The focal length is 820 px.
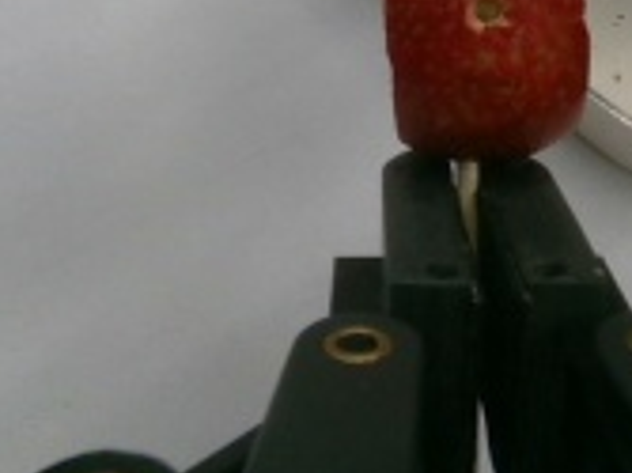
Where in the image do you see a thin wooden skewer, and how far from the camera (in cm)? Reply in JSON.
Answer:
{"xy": [467, 210], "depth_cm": 9.5}

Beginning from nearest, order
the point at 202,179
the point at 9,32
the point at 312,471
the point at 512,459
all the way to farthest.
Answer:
the point at 312,471 → the point at 512,459 → the point at 202,179 → the point at 9,32

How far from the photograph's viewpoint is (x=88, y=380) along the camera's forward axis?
14.2 centimetres

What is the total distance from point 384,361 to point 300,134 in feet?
0.358

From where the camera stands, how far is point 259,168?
0.168 meters

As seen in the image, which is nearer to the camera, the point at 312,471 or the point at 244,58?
the point at 312,471

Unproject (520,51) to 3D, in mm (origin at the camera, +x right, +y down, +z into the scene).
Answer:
(22, -20, 87)

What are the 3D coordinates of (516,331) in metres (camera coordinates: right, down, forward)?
(0.019, 0.009, 0.077)

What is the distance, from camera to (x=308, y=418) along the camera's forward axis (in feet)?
0.207

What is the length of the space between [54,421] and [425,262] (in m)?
0.083

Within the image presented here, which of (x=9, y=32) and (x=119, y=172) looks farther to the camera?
(x=9, y=32)

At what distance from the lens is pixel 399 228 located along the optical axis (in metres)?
0.087

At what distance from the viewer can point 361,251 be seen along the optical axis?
157mm

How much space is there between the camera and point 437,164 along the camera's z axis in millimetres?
99

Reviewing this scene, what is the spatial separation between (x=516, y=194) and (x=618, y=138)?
7.9 centimetres

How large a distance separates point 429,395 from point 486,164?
32 millimetres

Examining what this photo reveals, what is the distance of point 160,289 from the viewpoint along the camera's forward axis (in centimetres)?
15.2

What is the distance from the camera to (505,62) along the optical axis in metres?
0.087
